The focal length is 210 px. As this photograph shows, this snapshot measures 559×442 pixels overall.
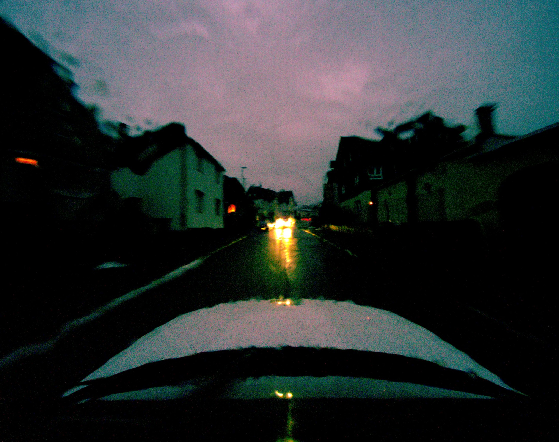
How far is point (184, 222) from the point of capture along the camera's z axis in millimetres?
11445

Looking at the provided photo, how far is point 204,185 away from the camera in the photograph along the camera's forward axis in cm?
1394

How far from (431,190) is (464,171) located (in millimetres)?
1910

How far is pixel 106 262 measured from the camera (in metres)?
6.92

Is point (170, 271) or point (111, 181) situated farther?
point (111, 181)

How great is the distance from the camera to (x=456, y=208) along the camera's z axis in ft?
28.3

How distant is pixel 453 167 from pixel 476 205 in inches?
90.1

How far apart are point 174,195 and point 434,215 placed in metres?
13.5

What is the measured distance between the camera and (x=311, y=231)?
25105 mm

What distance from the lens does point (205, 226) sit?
13695mm

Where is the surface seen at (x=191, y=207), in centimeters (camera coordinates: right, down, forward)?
(-522, -66, 1189)

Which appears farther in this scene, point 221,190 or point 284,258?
point 221,190

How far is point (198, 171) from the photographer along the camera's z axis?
12873 mm

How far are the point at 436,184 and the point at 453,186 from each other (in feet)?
3.41

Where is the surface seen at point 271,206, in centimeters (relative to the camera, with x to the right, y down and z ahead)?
(-370, -401, 6548)

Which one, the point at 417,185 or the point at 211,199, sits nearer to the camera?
the point at 417,185

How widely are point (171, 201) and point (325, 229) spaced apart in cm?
1821

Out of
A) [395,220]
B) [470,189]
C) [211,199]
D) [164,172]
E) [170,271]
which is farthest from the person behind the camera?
[211,199]

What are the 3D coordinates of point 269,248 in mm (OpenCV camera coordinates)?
(-787, 1528, 11454)

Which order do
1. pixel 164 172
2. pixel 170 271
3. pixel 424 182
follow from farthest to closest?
1. pixel 164 172
2. pixel 424 182
3. pixel 170 271

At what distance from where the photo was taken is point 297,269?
6556mm

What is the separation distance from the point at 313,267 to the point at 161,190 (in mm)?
10269

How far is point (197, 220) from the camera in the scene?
1253cm
